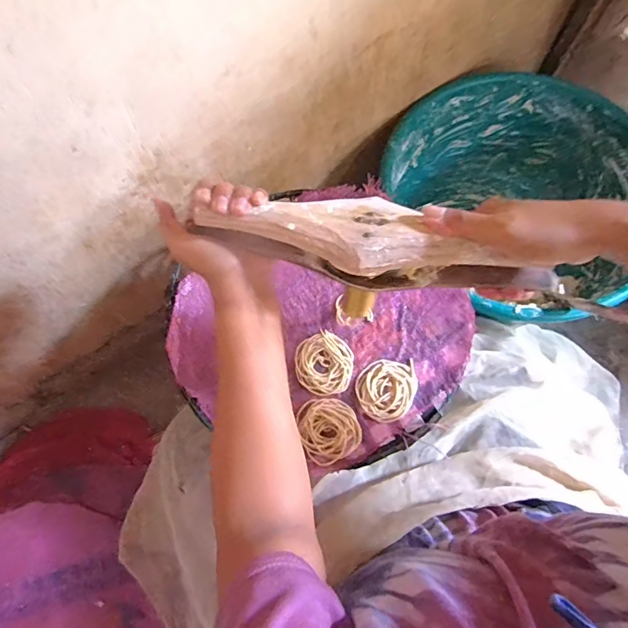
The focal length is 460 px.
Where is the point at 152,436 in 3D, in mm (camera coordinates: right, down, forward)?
(-277, 210, 761)

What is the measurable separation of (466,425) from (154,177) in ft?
1.655

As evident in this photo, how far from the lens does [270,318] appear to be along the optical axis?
1.399 ft

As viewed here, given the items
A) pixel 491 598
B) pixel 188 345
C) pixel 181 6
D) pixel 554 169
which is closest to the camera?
pixel 491 598

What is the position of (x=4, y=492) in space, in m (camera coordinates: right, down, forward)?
(-0.510, 0.295, 0.721)

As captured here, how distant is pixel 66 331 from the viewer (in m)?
0.670

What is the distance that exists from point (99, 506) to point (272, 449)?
1.593 ft

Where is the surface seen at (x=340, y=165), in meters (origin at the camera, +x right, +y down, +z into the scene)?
(0.045, -0.254, 0.813)

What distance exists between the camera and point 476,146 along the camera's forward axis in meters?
0.933

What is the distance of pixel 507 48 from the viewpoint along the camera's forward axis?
33.95 inches

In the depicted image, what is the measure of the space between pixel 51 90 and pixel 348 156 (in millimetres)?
496

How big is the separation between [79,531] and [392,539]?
0.513 m

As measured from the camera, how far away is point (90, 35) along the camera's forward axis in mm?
401

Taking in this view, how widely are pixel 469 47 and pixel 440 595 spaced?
0.818 m

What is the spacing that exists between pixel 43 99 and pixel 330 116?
0.399m

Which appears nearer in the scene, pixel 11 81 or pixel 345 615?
pixel 345 615

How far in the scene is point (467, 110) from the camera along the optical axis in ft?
2.862

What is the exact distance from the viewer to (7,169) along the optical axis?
44.3 cm

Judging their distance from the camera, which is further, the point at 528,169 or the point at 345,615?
the point at 528,169

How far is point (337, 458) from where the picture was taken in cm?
48.5

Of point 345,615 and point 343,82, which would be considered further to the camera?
point 343,82

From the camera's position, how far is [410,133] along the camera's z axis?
0.822 m

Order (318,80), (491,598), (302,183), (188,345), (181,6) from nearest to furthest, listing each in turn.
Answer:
(491,598) < (181,6) < (188,345) < (318,80) < (302,183)
